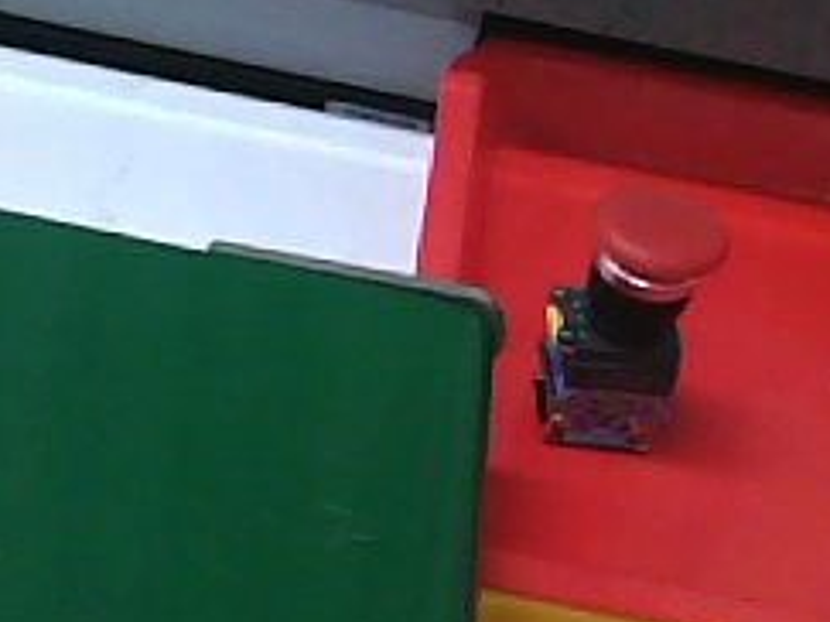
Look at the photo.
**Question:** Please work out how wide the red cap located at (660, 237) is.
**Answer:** 0.035 metres

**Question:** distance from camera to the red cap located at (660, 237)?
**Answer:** 0.454 metres

